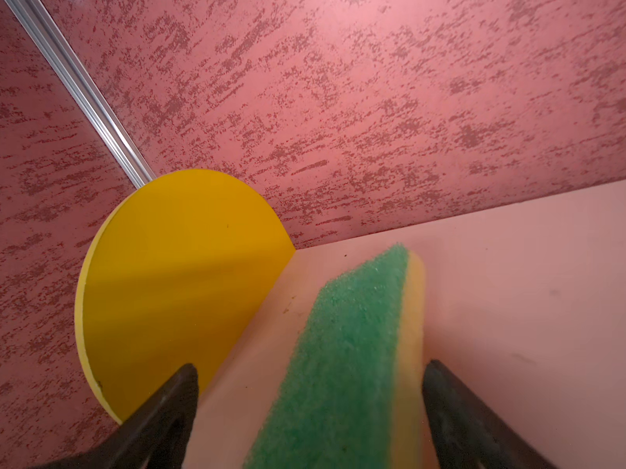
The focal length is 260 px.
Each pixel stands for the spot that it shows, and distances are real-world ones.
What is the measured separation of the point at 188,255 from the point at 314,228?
266 millimetres

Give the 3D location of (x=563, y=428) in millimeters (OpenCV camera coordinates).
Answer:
(86, 62, 94)

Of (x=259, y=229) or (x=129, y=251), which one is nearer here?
(x=129, y=251)

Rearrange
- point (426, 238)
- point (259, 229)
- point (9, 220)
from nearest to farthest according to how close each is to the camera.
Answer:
point (426, 238) < point (259, 229) < point (9, 220)

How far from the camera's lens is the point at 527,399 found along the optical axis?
0.105m

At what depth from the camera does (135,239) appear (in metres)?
0.167

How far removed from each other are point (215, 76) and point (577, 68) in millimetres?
398

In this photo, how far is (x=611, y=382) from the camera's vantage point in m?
0.098

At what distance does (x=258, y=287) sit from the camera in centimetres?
24.8

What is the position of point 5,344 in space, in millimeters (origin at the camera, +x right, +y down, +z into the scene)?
(-428, 143, 358)

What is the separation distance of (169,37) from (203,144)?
143 mm

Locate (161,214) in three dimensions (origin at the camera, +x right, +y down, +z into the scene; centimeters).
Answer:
(-10.8, -1.4, 18.4)

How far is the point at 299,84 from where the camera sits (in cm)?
32.6

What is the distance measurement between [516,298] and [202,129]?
44.7 centimetres

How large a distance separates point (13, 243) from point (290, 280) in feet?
1.444

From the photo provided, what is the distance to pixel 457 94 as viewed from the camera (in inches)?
10.73

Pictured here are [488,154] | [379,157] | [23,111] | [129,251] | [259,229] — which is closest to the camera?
[129,251]

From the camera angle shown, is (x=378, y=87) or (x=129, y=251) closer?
(x=129, y=251)

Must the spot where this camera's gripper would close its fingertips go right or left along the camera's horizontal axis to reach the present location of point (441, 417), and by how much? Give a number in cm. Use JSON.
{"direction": "right", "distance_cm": 4.4}

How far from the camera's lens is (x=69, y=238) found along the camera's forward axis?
1.421 feet

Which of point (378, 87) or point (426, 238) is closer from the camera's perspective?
point (426, 238)

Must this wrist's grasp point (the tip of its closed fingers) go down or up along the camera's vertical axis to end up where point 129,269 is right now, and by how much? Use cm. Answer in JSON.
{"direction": "up", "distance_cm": 2.8}

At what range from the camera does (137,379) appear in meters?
0.154

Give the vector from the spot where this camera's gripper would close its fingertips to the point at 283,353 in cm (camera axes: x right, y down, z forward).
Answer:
(-1.7, 2.8, 8.7)

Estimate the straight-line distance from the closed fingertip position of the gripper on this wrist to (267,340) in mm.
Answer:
113

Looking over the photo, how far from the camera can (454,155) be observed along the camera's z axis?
0.304m

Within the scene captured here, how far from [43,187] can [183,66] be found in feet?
0.980
